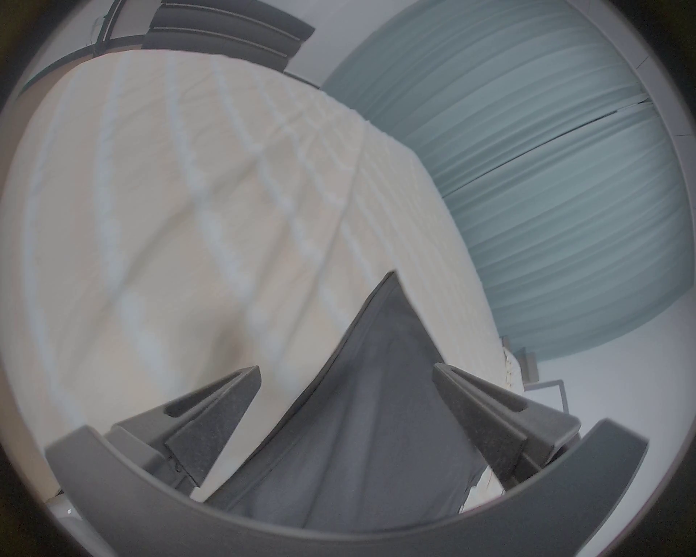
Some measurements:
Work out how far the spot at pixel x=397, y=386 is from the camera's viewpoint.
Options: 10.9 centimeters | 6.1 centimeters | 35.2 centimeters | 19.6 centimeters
19.6 centimeters

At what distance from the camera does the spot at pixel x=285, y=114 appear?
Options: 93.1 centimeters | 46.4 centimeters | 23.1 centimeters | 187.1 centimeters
23.1 centimeters

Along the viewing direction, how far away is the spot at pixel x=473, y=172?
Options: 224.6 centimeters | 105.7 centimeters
105.7 centimeters

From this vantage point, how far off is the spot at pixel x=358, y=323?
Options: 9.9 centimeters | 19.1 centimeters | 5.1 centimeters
19.1 centimeters

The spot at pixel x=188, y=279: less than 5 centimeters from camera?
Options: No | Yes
No

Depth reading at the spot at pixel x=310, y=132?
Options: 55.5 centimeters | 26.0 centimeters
26.0 centimeters

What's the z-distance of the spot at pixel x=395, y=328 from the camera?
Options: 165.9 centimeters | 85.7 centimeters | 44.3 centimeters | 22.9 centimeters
22.9 centimeters

